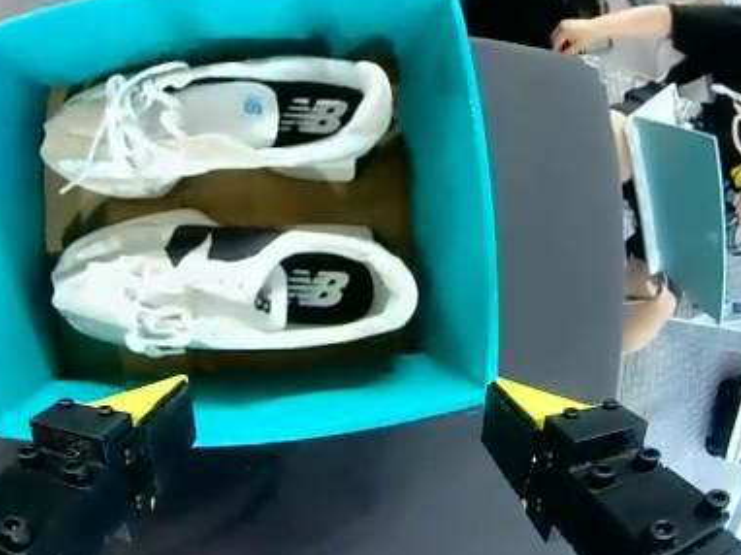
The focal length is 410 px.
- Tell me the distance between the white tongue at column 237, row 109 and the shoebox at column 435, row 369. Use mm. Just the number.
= 256
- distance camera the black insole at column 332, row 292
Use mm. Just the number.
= 322
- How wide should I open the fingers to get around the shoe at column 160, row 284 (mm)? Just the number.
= 85
